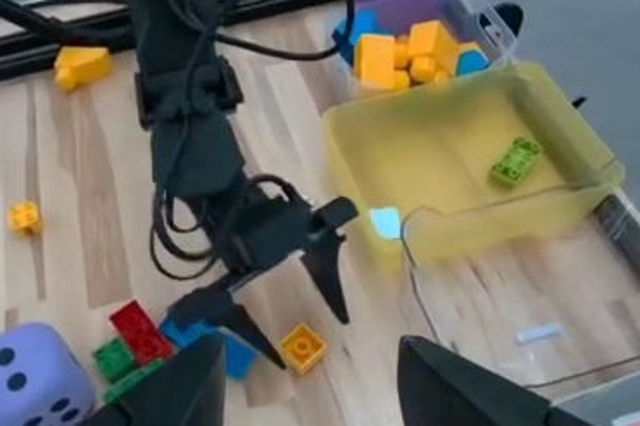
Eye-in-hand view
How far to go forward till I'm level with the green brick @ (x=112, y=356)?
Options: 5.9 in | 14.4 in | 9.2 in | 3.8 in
14.4 in
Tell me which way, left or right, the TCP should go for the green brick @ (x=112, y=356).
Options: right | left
left
